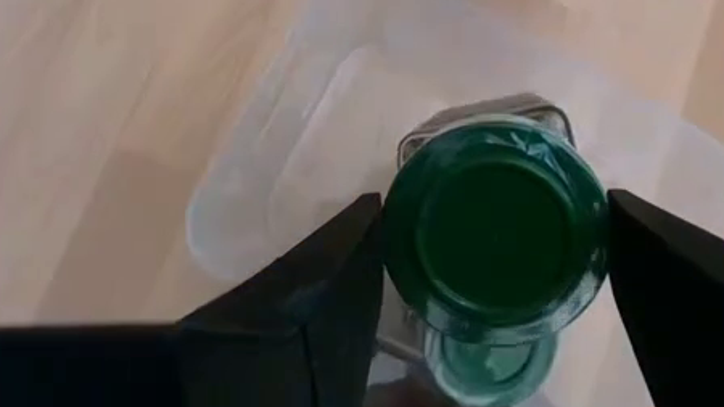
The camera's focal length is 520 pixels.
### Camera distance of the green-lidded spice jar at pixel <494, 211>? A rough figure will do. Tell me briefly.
Roughly 0.09 m from the viewpoint.

